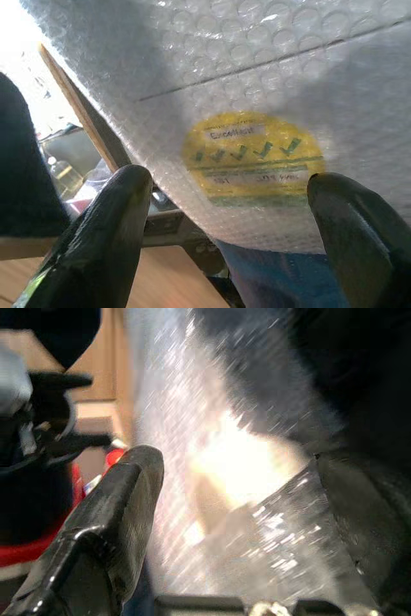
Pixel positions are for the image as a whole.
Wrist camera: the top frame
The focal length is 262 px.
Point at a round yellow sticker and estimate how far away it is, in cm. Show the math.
Pixel: (253, 160)
Edges: (183, 159), (323, 155)
Apparent span = √((323 − 183)² + (159 − 155)²) = 140 px
Physical span ≈ 8.0 cm
Distance from the camera = focal length × physical span / apparent span = 262 × 8.0 / 140 = 15.0 cm
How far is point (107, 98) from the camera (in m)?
0.143
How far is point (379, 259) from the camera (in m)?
0.061
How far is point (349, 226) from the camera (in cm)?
7.2
